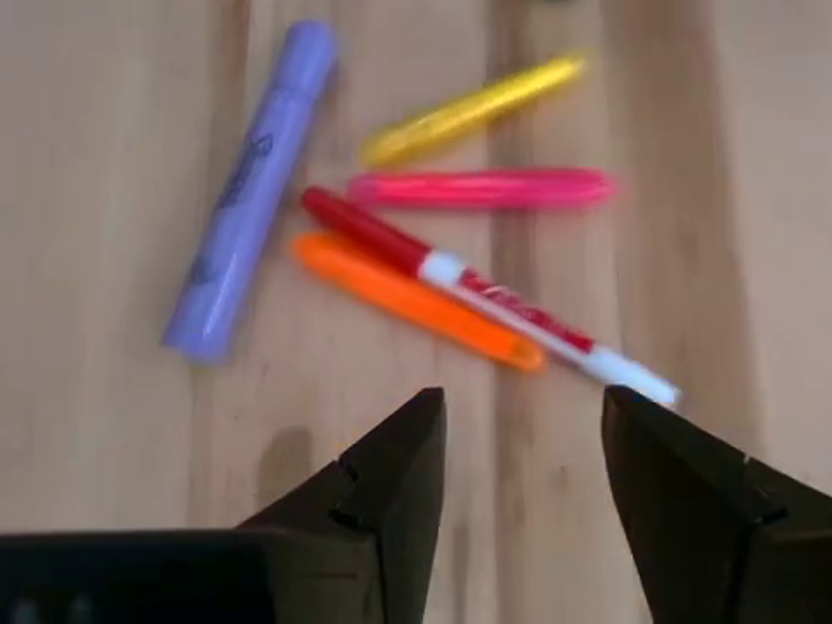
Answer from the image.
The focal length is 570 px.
Prompt: Wiping the photo from its left edge toward its right edge, which gets reached sooner, the pink marker located at [564, 188] or the purple marker located at [214, 293]?
Response: the purple marker

Prompt: Suppose a robot drags the pink marker located at [564, 188] a little to the right. Relative to the image, is that toward the centre or away from the centre?
Response: away from the centre

Prompt: When the red marker located at [422, 260] is pulled away from the purple marker located at [214, 293], which side of the red marker located at [422, 260] goes first, right or left?
Response: right

Prompt: Sliding a ruler held flat across the picture from its bottom edge upward, which of the purple marker located at [214, 293] or the pink marker located at [564, 188] does the ruler reach first?
Response: the purple marker

Prompt: When the gripper slides sideways to push the orange marker located at [337, 260], which side of the gripper trails, right or left, from the camera's view?
Response: right

